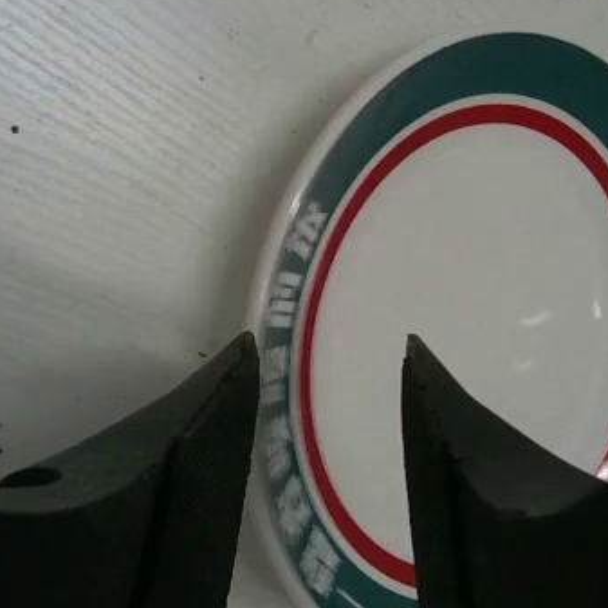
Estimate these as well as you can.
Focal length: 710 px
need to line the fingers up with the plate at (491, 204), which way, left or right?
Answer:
Right.
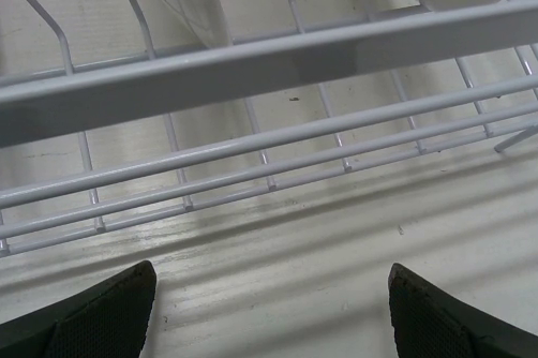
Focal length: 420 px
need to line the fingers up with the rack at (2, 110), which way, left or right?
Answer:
Left.
